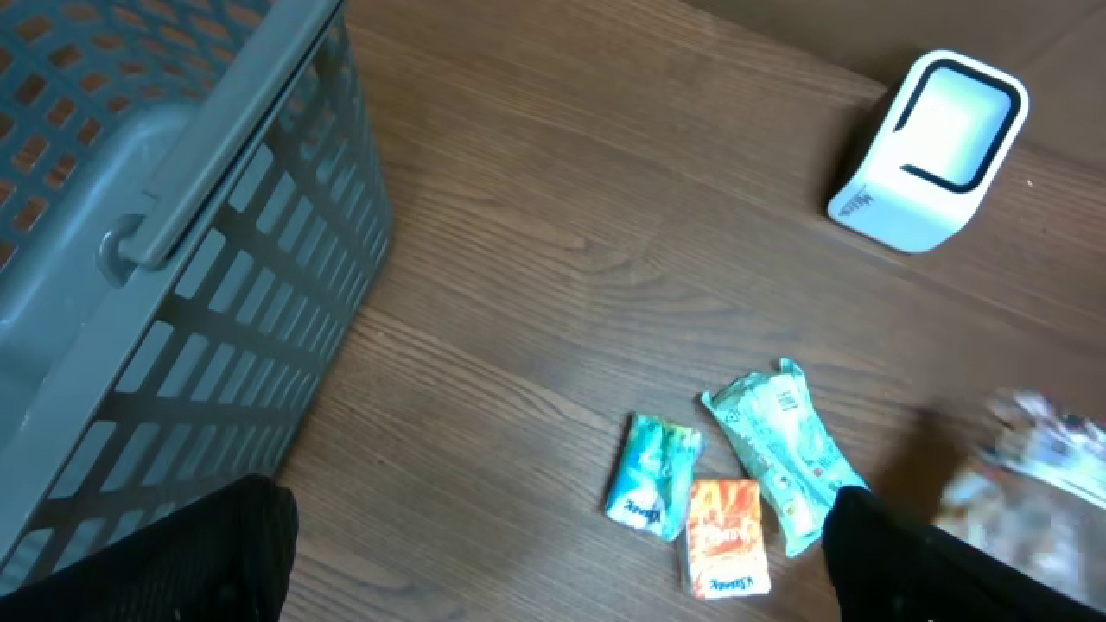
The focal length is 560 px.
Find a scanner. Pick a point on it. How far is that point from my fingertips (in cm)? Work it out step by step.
Where the fingertips would meet: pixel (549, 511), depth ≈ 9.5 cm
Scanner: pixel (928, 151), depth ≈ 41.0 cm
Ahead = object depth − fingertip depth = 41.0 − 9.5 = 31.5 cm
Right of the fingertips ≈ 27.6 cm
Down from the fingertips ≈ -15.3 cm
Straight-line distance = √(ahead² + right² + down²) = √(31.5² + 27.6² + (-15.3)²) = 44.6 cm
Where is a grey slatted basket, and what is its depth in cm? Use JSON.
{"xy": [156, 260], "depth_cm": 15.2}
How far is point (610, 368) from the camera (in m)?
0.43
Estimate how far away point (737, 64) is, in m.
0.50
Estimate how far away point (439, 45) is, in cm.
49.2
